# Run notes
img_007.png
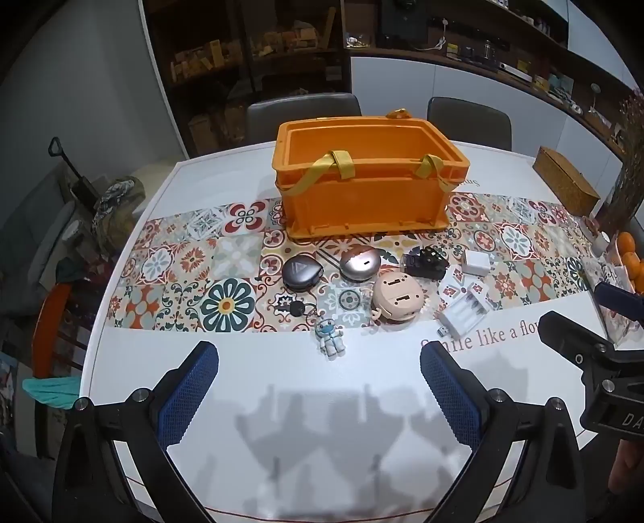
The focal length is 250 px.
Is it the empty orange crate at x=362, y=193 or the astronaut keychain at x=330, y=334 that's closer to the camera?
The astronaut keychain.
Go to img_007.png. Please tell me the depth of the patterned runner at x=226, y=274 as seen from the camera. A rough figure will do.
0.39 m.
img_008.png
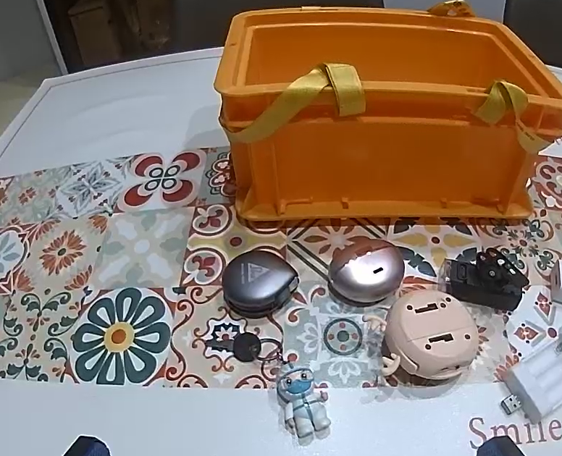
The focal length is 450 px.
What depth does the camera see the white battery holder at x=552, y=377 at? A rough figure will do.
0.29 m.
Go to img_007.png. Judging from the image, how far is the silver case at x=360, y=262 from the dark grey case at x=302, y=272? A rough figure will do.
0.08 m.
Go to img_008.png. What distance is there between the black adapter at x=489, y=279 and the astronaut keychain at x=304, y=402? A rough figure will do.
0.18 m.
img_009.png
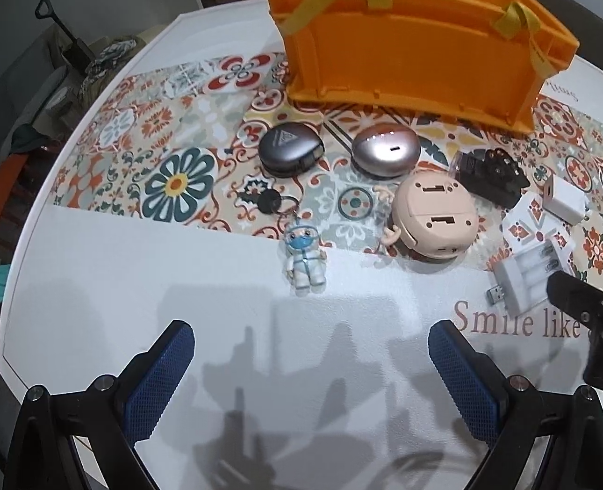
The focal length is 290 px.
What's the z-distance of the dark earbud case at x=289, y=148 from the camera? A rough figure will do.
0.24 m.
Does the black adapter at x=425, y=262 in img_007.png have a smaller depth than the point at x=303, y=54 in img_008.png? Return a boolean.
True
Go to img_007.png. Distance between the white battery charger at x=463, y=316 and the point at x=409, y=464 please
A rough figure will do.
0.21 m.
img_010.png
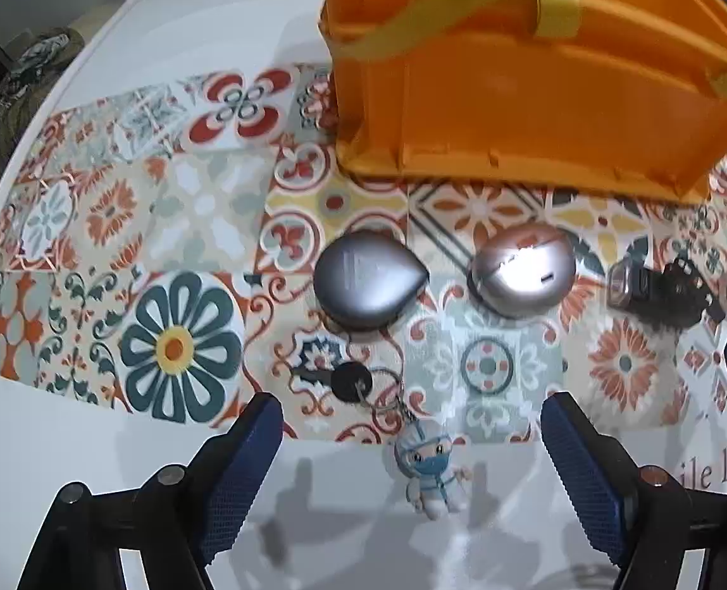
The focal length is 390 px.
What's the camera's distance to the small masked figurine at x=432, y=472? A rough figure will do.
0.17 m.
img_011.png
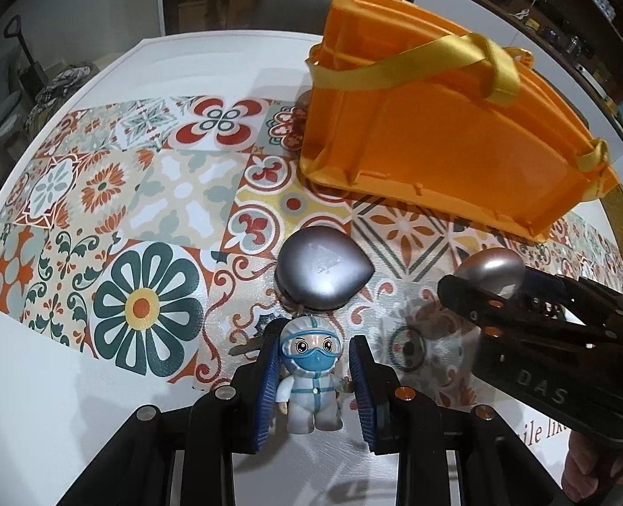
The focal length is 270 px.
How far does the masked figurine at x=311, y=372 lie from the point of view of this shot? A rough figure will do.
0.10 m.
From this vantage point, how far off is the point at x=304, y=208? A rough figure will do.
0.21 m.
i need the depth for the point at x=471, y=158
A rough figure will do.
0.17 m.
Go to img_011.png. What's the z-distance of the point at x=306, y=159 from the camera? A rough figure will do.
0.21 m.
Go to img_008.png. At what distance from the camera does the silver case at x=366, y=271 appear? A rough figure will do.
0.34 m.
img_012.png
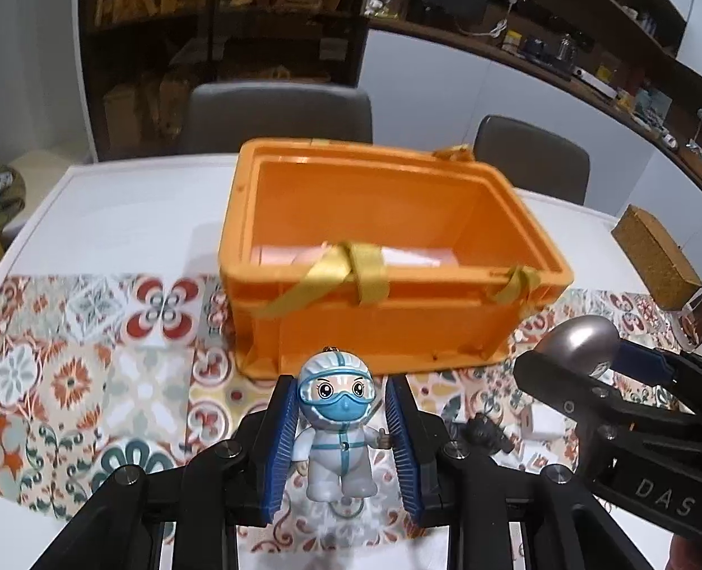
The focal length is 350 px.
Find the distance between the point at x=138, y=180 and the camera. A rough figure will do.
0.49 m.
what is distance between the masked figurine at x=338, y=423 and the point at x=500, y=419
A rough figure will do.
0.29 m.
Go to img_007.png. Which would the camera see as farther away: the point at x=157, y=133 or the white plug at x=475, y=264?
The point at x=157, y=133.
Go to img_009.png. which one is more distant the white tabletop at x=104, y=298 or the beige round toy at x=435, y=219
The white tabletop.
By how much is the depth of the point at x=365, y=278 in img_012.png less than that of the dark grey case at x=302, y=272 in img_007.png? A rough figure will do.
0.14 m.
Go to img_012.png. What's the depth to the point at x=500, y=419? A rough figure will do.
0.32 m.
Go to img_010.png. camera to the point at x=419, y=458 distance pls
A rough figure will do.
0.17 m.
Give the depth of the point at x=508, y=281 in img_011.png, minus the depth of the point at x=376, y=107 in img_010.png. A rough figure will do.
-0.06 m.
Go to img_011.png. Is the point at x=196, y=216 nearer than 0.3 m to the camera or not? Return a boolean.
True
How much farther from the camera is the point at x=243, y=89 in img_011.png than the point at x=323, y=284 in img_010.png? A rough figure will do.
0.08 m.
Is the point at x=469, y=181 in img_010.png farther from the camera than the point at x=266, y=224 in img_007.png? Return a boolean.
False
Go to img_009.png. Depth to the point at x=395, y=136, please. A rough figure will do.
0.22 m.
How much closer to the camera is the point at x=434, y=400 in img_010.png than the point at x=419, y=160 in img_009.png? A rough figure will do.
0.05 m.
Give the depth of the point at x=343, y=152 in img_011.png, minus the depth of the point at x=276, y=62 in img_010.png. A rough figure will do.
-0.11 m.
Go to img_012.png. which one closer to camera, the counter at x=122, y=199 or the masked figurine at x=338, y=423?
The masked figurine.
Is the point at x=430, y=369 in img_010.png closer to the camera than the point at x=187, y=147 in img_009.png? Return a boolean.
True
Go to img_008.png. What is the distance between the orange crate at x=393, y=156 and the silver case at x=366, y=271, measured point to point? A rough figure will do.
0.10 m.
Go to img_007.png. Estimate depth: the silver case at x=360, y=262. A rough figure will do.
0.35 m.
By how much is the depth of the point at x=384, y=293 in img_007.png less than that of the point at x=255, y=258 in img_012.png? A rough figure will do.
0.08 m.
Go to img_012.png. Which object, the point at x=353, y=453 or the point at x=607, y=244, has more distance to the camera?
The point at x=607, y=244.
